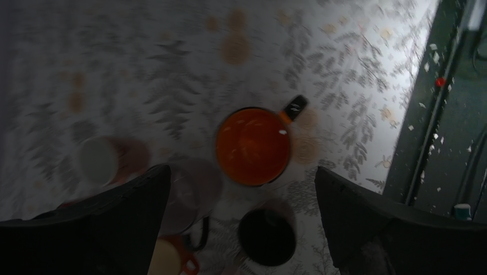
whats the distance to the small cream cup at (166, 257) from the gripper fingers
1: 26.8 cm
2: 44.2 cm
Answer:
1
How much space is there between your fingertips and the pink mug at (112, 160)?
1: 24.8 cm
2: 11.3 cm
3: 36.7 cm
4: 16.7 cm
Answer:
1
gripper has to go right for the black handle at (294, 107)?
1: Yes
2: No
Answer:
1
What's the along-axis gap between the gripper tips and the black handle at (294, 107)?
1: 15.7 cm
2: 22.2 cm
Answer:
1
